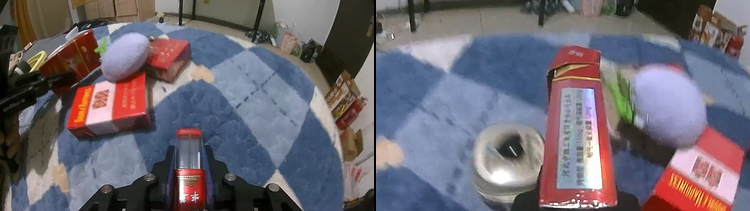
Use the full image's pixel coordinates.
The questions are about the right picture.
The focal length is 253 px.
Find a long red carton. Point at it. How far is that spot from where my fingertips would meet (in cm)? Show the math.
Where the fingertips would meet: at (570, 175), depth ≈ 13.1 cm
Long red carton: at (578, 134), depth ≈ 9.3 cm
Forward = object depth − fingertip depth = 9.3 − 13.1 = -3.8 cm
Right of the fingertips ≈ 0.3 cm
Down from the fingertips ≈ -2.6 cm
Total distance = √(forward² + right² + down²) = √((-3.8)² + 0.3² + (-2.6)²) = 4.6 cm
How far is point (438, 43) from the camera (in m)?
0.245
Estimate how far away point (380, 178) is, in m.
0.130
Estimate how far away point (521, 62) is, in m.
0.243
